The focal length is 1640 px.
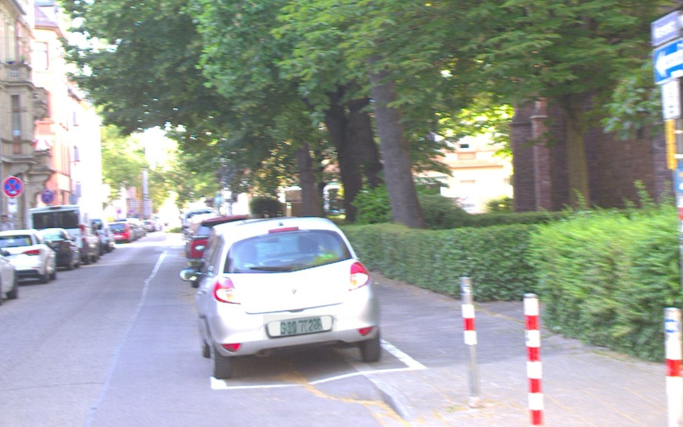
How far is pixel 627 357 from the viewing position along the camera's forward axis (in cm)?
1468

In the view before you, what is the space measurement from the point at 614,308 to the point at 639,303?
0.69 meters

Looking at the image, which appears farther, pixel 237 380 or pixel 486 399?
pixel 237 380

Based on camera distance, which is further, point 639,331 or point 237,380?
point 237,380

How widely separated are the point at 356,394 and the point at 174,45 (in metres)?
32.3

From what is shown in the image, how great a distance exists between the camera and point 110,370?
670 inches

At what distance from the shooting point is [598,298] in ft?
52.2

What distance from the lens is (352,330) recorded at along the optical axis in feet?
51.4

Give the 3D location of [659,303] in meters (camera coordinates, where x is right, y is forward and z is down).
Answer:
(2.78, 14.31, 0.78)

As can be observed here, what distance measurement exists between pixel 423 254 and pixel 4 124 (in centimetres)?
4343

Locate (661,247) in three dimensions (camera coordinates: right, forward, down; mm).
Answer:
(2720, 13940, 289)

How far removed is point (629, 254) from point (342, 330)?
2794 millimetres

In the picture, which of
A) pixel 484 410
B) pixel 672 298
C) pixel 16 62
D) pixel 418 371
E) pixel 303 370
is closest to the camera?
pixel 484 410

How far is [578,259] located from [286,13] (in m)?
14.8

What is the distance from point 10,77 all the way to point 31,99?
7.41 m

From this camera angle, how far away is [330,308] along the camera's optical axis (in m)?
15.7

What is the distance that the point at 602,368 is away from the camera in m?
14.0

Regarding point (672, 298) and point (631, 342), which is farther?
point (631, 342)

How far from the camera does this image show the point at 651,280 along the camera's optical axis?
1420 centimetres

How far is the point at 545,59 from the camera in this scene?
73.3 feet

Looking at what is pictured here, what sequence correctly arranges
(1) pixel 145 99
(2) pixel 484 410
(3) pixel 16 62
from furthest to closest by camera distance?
(3) pixel 16 62 > (1) pixel 145 99 > (2) pixel 484 410

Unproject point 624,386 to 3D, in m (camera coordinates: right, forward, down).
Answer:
(2.21, 12.83, 1.34)

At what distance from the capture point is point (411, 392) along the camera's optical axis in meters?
13.3
